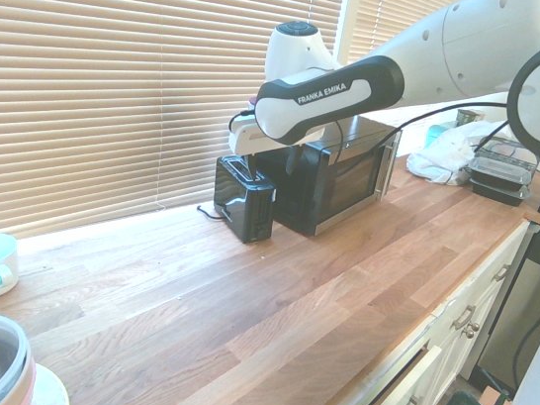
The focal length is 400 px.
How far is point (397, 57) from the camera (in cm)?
45.0
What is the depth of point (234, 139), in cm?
74.1
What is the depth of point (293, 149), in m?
0.850
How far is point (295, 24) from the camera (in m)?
0.640
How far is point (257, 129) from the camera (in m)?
0.743
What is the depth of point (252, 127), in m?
0.734
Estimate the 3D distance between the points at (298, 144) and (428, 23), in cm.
43.3
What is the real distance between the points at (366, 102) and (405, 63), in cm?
6.1
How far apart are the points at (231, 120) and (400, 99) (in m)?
0.352
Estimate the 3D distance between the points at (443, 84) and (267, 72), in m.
0.328
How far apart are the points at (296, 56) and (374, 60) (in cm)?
20.7
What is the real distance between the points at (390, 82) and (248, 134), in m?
0.354
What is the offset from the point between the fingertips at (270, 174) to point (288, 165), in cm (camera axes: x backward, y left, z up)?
-0.2, -4.0, 2.0
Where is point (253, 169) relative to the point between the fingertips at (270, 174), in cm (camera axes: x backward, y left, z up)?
5.6, 3.1, 0.7
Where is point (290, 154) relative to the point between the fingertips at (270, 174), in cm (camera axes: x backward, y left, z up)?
2.1, -4.5, 4.2
